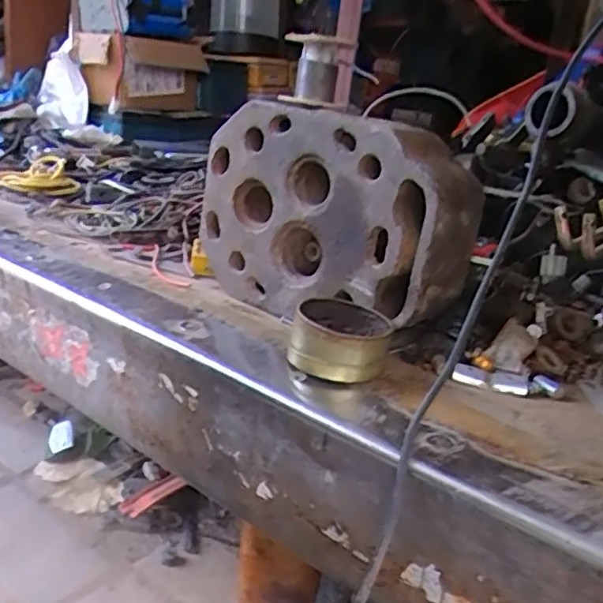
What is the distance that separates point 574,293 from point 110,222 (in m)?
0.47

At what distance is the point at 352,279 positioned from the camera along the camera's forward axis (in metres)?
0.45

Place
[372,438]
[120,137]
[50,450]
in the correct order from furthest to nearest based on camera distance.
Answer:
1. [120,137]
2. [50,450]
3. [372,438]

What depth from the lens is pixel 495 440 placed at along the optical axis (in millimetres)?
356

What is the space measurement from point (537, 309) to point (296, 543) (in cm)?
25.7

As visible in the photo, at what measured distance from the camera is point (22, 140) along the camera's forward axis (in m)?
0.95

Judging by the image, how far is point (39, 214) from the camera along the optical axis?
0.70 metres

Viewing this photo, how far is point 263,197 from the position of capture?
51.2 cm

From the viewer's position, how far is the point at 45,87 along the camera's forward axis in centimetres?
107.8

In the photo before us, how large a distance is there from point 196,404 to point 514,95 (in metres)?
0.92

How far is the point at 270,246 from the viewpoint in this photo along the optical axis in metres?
0.49

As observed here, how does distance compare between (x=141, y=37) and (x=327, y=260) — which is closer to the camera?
(x=327, y=260)

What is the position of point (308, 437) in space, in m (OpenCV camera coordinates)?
(0.004, 0.081, 0.377)

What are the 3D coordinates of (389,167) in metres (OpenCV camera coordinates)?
(0.058, -0.089, 0.418)

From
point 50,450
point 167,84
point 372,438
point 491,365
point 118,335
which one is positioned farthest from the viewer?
point 167,84

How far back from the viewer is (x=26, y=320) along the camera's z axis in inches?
22.04

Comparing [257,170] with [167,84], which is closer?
[257,170]

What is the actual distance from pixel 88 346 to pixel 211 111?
76.1 cm

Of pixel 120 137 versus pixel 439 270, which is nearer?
pixel 439 270

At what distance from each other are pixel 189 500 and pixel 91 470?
0.455 feet

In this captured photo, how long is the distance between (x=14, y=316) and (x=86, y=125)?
597 mm

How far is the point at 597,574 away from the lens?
0.932 ft

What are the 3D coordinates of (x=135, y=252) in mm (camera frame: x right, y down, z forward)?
(-158, -46, 600)
